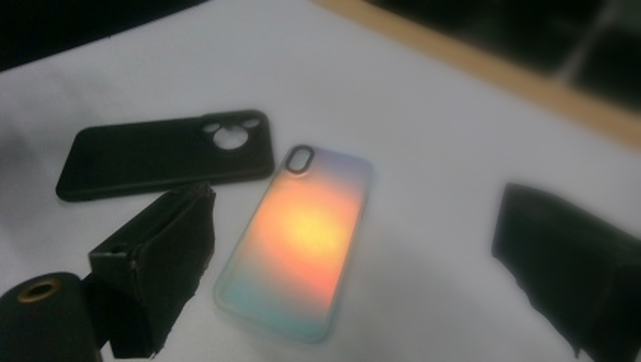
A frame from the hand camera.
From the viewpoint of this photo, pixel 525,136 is 30.9 cm away.
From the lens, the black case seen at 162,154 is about 26.6 cm away.
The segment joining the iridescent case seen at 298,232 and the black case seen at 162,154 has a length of 13.1 cm.
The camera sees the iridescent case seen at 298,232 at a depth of 23.5 cm.
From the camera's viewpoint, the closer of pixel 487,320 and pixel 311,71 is pixel 487,320.
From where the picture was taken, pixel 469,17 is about 176.5 cm away.
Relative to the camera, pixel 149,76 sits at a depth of 34.6 cm.
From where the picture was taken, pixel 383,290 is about 21.3 cm away.
